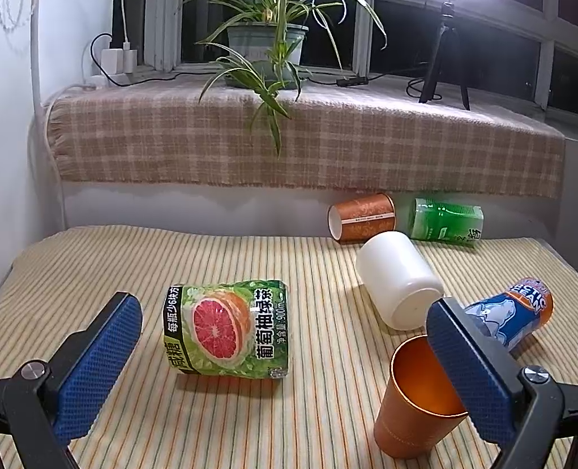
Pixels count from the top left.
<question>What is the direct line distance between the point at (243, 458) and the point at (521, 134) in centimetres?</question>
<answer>That's roughly 61.1 centimeters.</answer>
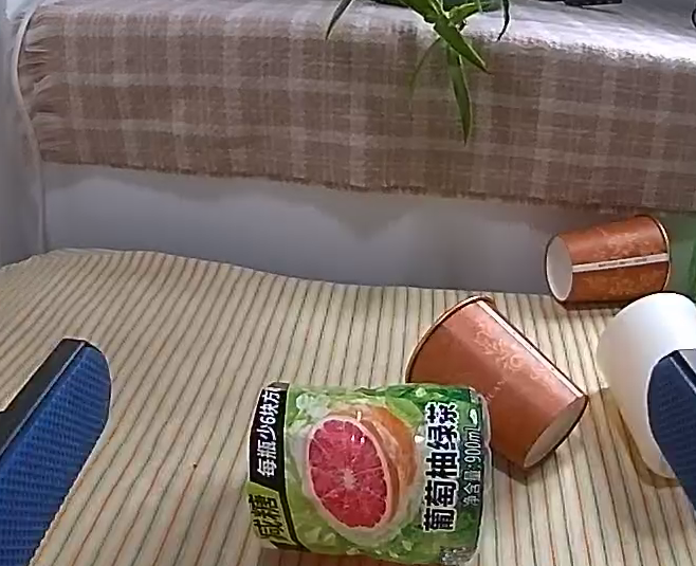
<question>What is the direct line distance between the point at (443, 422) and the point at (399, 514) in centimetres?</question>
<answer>That's roughly 4.2 centimeters.</answer>
